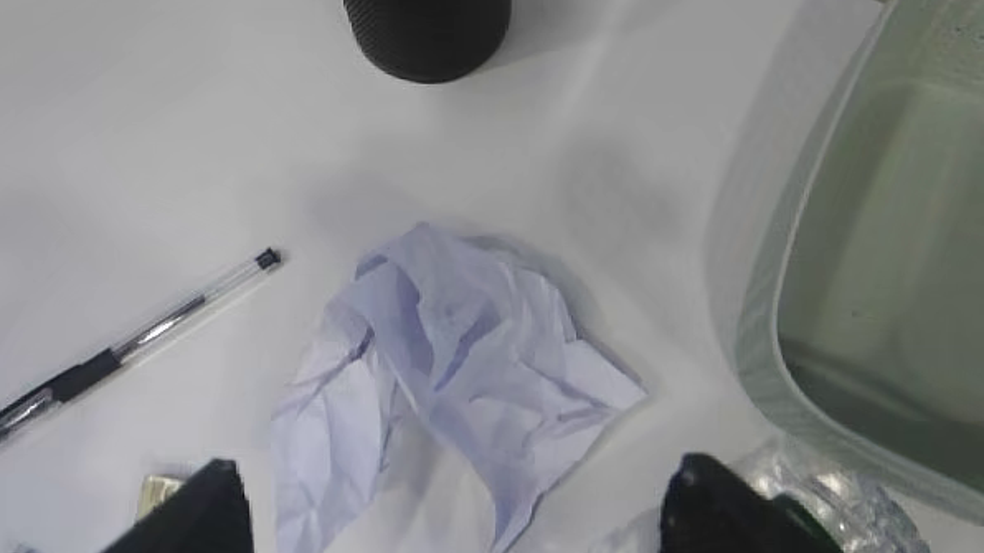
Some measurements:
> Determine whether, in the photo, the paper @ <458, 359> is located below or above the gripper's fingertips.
In the photo, the paper @ <458, 359> is above the gripper's fingertips.
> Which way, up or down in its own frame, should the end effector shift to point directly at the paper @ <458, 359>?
It's down in the gripper's frame.
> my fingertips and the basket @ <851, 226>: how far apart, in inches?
Around 11.9 in to the basket @ <851, 226>.
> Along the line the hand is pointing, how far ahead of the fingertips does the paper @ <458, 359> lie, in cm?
The paper @ <458, 359> is 16.6 cm ahead.
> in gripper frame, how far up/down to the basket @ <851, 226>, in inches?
You'd move 1.6 in down.
